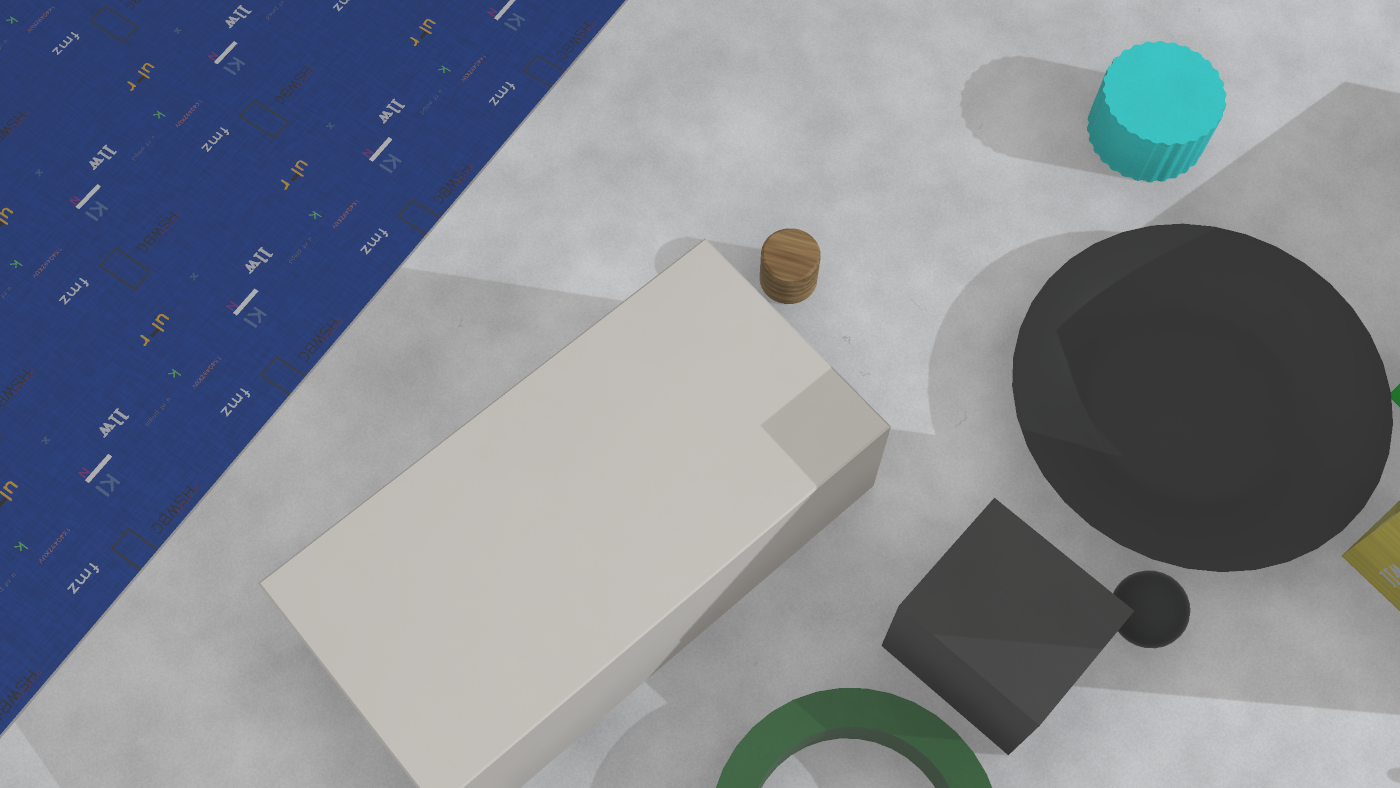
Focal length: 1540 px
Prompt: quick q: the ball at (1153, 609) under 0.9 meters from the cam?
Response: yes

Prompt: Say the depth of the cap at (1156, 111). Tell me briefly.
Response: Around 0.653 meters.

Prompt: Depth to the cylinder at (789, 266), please. Tell me briefly.
Response: Around 0.634 meters.

Prompt: Check whether the distance from the camera to the box at (581, 528) exceeds 1 meter.
Response: no

Prompt: Now find how far pixel (609, 398) is from the cap at (1156, 111). Tell me briefly.
Response: They're about 0.271 meters apart.

Prompt: how far away is pixel (729, 297) from the camera in this shot
Tell me briefly.
Response: Around 0.580 meters.

Prompt: Is pixel (969, 770) at less than 0.7 meters from the camera?
Response: yes

